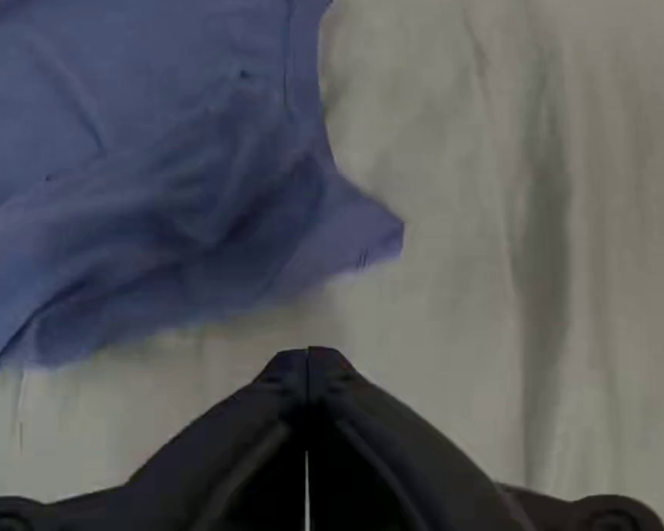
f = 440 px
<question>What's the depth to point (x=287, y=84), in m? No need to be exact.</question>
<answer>0.21</answer>
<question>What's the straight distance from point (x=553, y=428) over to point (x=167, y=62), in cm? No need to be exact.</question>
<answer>27</answer>
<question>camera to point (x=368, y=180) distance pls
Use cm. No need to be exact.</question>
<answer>19</answer>
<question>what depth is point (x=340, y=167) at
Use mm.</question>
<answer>196</answer>
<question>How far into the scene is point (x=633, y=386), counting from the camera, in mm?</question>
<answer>151</answer>
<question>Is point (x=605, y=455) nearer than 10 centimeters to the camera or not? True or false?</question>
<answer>false</answer>
